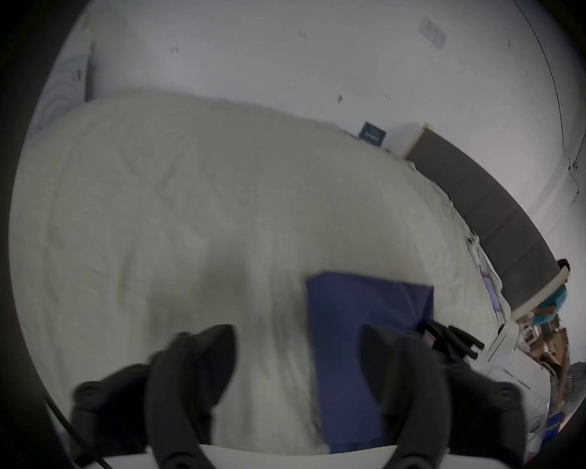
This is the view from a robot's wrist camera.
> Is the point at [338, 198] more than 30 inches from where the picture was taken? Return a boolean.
false
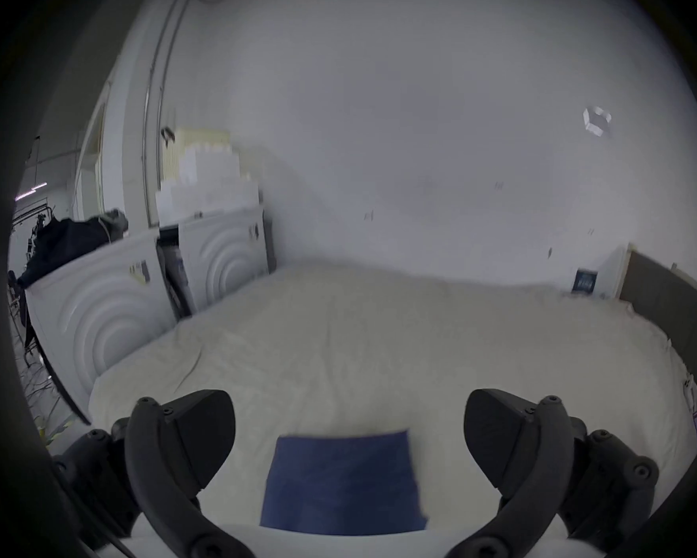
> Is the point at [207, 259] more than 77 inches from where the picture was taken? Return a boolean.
false
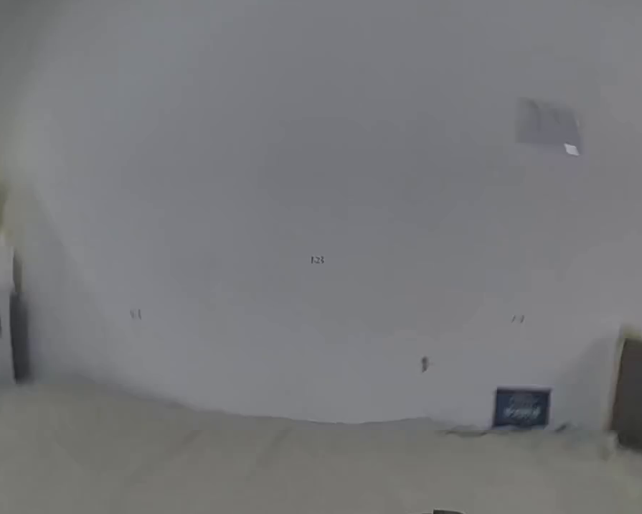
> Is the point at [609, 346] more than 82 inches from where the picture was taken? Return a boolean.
false
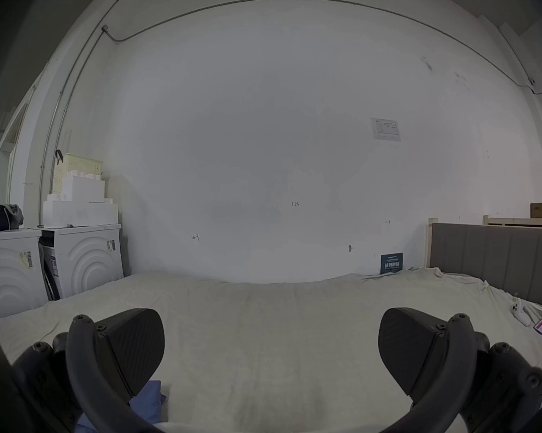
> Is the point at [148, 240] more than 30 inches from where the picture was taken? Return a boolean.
true
